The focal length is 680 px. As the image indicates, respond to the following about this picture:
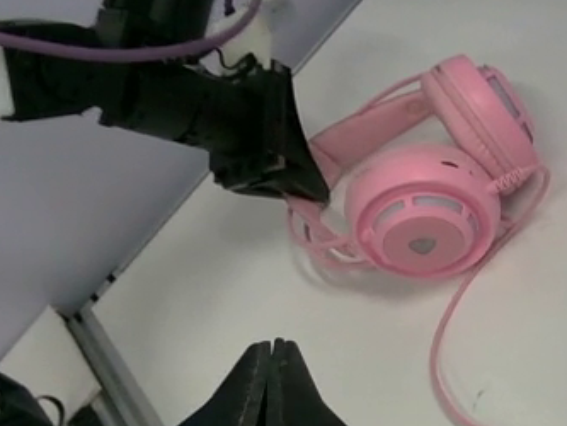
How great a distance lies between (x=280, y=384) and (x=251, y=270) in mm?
509

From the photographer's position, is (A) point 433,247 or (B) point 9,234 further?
(B) point 9,234

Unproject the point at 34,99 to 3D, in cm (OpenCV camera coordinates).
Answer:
(-15.2, -6.8, 41.9)

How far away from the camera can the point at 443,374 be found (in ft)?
1.447

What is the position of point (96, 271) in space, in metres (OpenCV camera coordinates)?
(-0.224, 0.071, 0.807)

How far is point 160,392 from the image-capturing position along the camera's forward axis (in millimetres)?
594

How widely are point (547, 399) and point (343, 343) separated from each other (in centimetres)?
16.2

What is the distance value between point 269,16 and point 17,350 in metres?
0.485

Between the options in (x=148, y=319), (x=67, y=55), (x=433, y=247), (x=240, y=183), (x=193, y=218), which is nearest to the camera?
(x=67, y=55)

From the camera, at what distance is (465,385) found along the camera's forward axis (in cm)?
42.7

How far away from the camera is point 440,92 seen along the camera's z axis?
468 mm

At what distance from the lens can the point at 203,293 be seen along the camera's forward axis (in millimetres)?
638

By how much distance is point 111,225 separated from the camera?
0.797 metres

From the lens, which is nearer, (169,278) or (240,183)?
(240,183)

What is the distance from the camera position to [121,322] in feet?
2.257

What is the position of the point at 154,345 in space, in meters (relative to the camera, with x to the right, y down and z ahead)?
(-0.123, 0.126, 0.637)

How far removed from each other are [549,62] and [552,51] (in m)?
0.012

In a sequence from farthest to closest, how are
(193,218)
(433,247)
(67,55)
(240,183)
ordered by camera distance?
(193,218), (240,183), (433,247), (67,55)

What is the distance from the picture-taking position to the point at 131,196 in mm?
797

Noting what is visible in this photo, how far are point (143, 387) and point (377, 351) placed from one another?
0.241 meters

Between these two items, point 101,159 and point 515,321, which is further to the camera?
point 101,159

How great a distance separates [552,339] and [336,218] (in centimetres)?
22.8

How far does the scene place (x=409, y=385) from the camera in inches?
17.76
